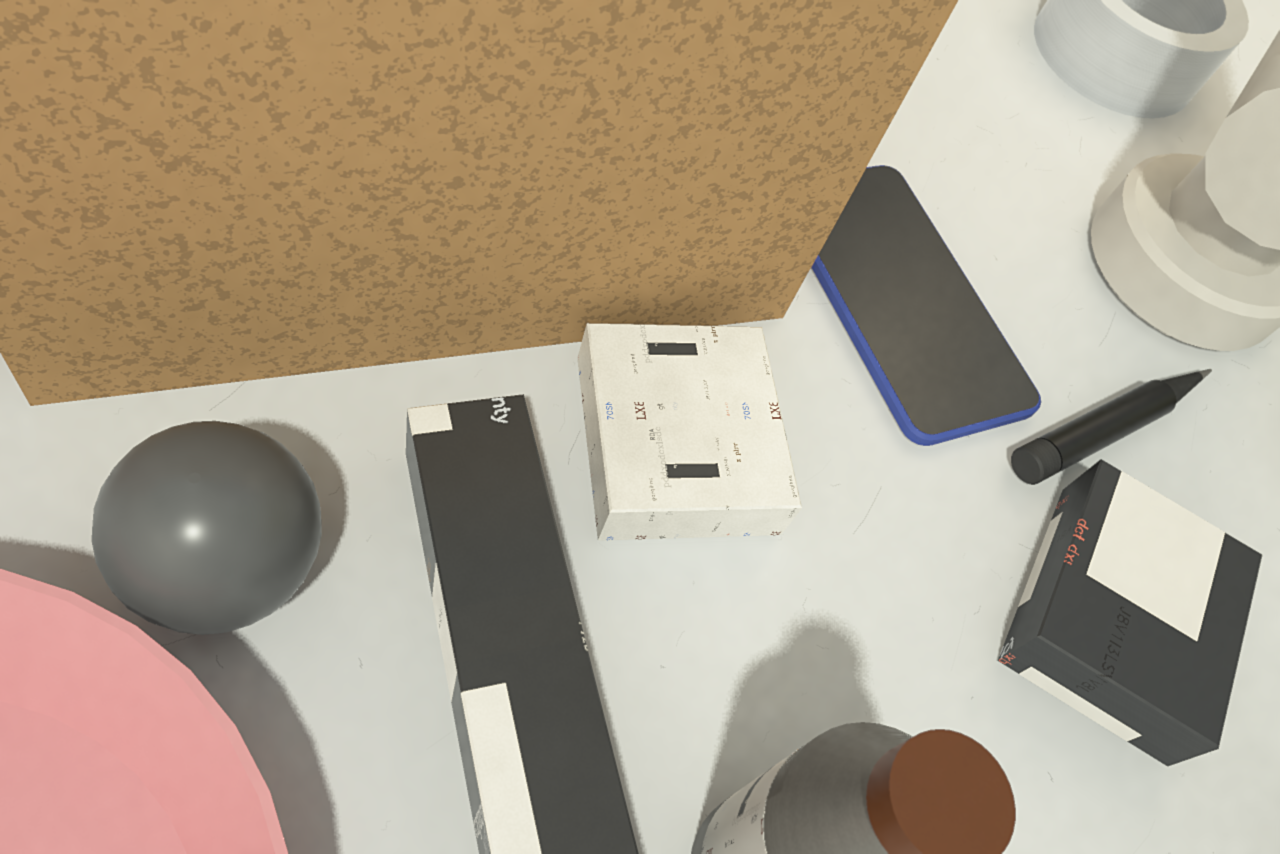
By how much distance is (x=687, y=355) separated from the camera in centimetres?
40.6

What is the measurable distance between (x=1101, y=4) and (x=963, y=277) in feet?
0.659

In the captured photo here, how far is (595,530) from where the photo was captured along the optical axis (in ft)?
1.273

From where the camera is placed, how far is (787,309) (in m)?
0.455

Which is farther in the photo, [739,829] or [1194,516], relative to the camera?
[1194,516]

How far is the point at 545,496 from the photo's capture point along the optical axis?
351mm

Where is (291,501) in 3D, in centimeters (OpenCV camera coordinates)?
(-10.6, 2.3, 31.1)

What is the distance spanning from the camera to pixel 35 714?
313mm

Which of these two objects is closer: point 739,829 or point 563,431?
point 739,829

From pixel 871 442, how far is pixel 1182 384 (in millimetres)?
158

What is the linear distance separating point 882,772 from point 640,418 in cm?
18.3

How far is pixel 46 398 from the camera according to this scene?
365 mm

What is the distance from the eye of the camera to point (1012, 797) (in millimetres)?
230

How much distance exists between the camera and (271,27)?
0.855 feet

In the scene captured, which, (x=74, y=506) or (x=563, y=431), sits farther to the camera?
(x=563, y=431)

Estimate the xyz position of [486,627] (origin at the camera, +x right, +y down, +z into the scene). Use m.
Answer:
(-0.048, 0.063, 0.324)

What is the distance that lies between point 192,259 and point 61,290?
0.041 metres
